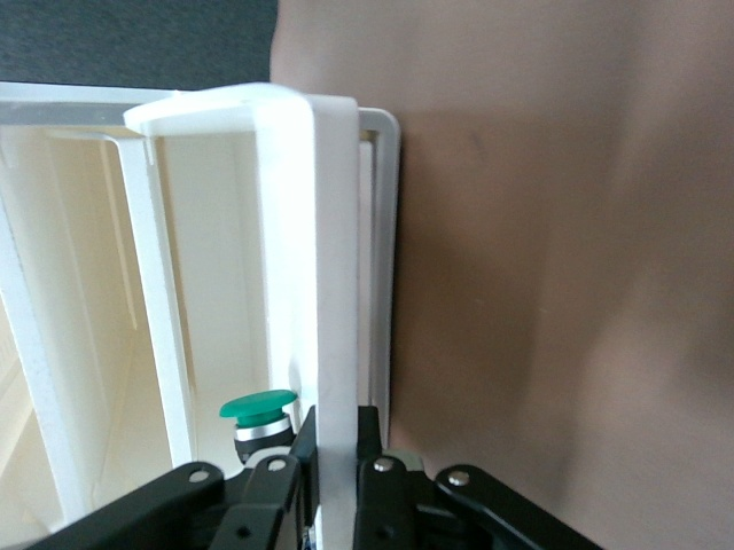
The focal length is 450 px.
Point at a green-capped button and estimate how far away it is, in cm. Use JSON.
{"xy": [258, 409], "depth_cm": 19.7}
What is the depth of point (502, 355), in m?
0.21
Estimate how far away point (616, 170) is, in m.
0.15
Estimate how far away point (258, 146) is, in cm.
26.1
